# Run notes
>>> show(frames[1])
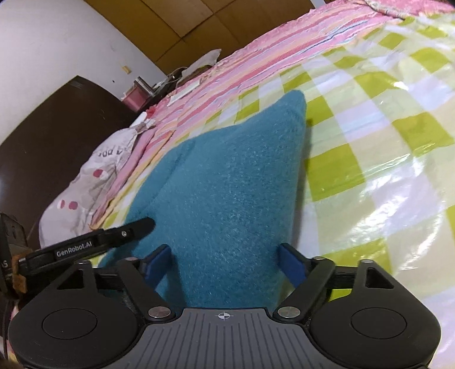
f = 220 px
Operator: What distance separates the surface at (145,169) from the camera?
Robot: 26.4 inches
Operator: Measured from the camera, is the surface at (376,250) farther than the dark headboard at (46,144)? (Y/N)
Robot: N
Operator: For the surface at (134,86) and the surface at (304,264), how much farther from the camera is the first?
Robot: 51.8 inches
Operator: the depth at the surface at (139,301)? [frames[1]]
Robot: 2.3 inches
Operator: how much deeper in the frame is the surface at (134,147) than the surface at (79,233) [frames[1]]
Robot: 11.7 inches
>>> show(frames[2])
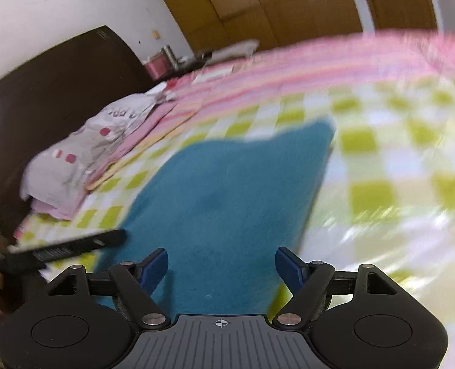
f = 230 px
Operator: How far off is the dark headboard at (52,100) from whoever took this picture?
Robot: 31.5 inches
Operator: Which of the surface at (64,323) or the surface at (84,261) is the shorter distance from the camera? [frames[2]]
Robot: The surface at (64,323)
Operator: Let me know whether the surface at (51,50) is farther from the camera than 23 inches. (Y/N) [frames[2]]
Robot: Y
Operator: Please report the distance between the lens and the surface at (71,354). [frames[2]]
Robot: 1.3 inches
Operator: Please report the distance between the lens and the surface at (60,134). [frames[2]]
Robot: 32.9 inches
